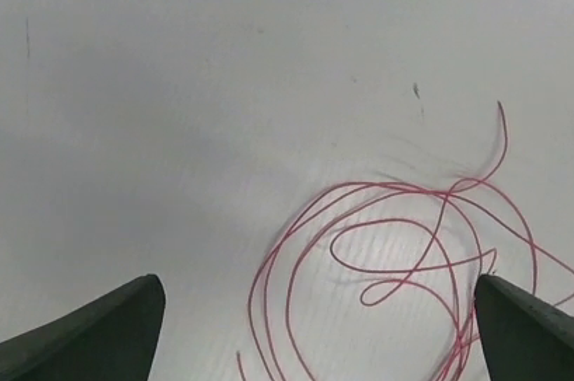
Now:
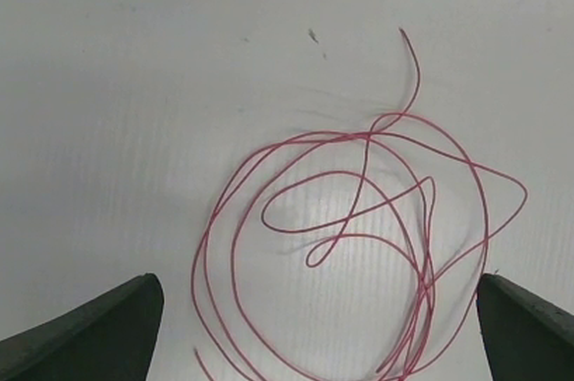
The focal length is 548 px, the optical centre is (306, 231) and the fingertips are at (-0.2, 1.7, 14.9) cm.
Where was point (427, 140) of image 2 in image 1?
[498, 212]
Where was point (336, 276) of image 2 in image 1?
[382, 317]
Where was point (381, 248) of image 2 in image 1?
[430, 301]
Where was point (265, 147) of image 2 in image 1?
[348, 183]
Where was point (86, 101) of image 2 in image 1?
[195, 106]
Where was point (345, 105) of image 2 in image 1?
[430, 161]
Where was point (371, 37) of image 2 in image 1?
[469, 104]
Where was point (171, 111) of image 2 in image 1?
[271, 131]
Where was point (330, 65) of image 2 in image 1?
[425, 121]
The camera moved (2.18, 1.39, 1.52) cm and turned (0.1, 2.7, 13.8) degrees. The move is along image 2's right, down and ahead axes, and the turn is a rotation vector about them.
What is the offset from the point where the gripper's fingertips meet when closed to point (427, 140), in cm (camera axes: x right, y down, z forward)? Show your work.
In image 1: (498, 212)
Lens distortion: small
Without the rotation = (498, 212) rotated by (-0.1, -2.7, -13.8) degrees = (460, 172)
Disparity in x = 460 - 427 = 33 px
Pixels from centre = 460 - 306 = 154 px
Depth = (focal length × move right - pixels from centre × move ahead) / disparity = (548 × 2.18 - 154 × 1.52) / 33 = (1194.64 - 234.08) / 33 = 960.56 / 33 = 29.1 cm
Right of the camera = (x - centre x) × depth / focal length = (427 - 306) × 29.1 / 548 = 6.4 cm
Down from the camera = (y - centre y) × depth / focal length = (140 - 231) × 29.1 / 548 = -4.8 cm
From the fingertips = (right, down, depth) - fingertips = (6.4, -4.8, 29.1) - (-0.2, 1.7, 14.9) = (6.6, -6.5, 14.2) cm
Is that point where the fingertips would close? no
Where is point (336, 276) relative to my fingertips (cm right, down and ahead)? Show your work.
In image 1: (382, 317)
Lens distortion: small
Without the rotation = (382, 317) rotated by (-0.1, -2.7, -13.8) degrees = (374, 300)
Disparity in x = 374 - 336 = 38 px
Pixels from centre = 374 - 306 = 68 px
Depth = (focal length × move right - pixels from centre × move ahead) / disparity = (548 × 2.18 - 68 × 1.52) / 38 = (1194.64 - 103.36) / 38 = 1091.28 / 38 = 28.7 cm
Right of the camera = (x - centre x) × depth / focal length = (336 - 306) × 28.7 / 548 = 1.6 cm
Down from the camera = (y - centre y) × depth / focal length = (276 - 231) × 28.7 / 548 = 2.4 cm
From the fingertips = (right, down, depth) - fingertips = (1.6, 2.4, 28.7) - (-0.2, 1.7, 14.9) = (1.8, 0.7, 13.8) cm
Is that point where the fingertips would close? no
